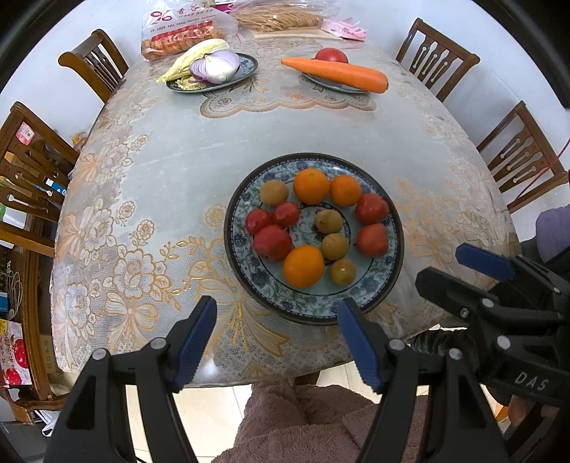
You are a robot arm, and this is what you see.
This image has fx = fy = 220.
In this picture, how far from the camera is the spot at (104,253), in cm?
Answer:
20 centimetres
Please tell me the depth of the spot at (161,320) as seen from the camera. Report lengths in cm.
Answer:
18 centimetres
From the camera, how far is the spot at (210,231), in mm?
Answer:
215 millimetres
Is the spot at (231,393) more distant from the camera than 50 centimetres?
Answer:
Yes
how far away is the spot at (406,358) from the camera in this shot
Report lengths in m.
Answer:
0.06 metres
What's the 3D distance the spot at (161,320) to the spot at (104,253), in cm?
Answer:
12 centimetres
